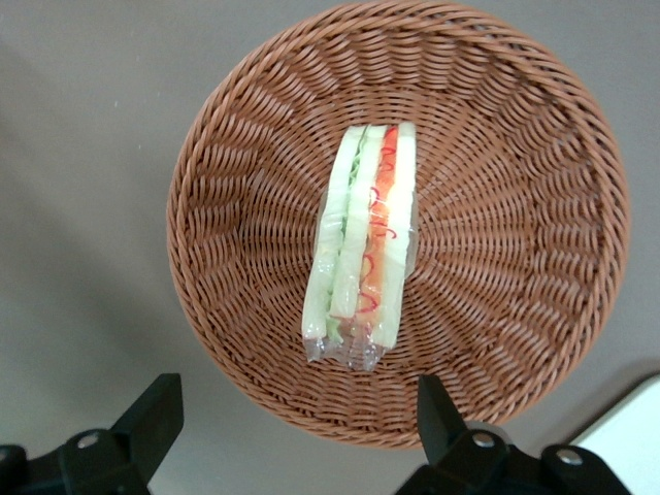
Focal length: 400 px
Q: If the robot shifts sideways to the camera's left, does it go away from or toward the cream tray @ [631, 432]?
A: away from
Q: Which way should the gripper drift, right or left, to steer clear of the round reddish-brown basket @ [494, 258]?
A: left
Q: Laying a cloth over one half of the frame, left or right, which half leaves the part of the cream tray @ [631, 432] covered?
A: right
